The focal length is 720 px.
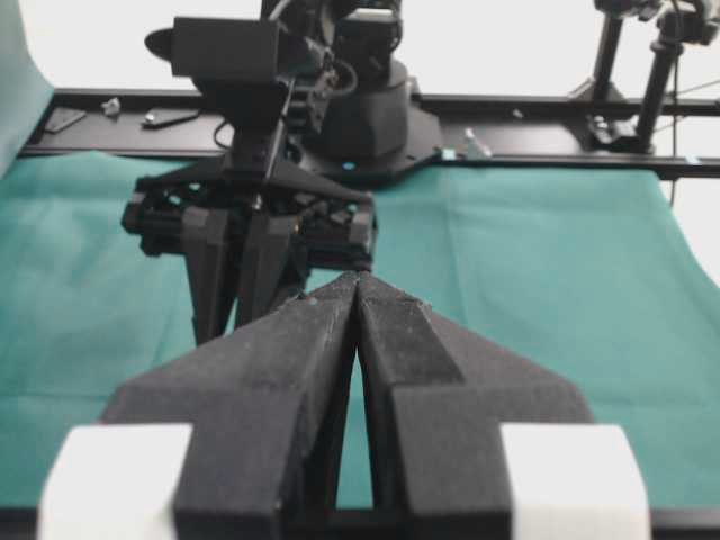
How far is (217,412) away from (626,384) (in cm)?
51.3

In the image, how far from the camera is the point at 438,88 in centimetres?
87.7

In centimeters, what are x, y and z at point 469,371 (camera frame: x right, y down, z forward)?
(1.2, 1.0, 6.8)

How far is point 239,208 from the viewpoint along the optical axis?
368 millimetres

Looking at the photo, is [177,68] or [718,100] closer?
[177,68]

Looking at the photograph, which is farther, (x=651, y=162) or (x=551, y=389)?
(x=651, y=162)

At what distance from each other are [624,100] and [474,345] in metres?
0.894

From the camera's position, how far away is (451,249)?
0.642 metres

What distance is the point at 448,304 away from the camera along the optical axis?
1.895 ft

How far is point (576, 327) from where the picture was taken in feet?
1.845

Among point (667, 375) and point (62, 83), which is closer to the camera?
point (667, 375)

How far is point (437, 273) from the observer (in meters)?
0.611

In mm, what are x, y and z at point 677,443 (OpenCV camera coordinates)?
(222, 120, 479)

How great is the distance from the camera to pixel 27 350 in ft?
1.728

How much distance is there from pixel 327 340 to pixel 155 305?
50.9 centimetres

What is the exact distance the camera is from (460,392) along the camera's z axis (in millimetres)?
60

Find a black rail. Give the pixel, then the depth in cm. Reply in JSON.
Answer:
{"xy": [540, 158], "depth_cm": 77.9}

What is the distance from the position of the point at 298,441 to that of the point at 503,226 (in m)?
0.631
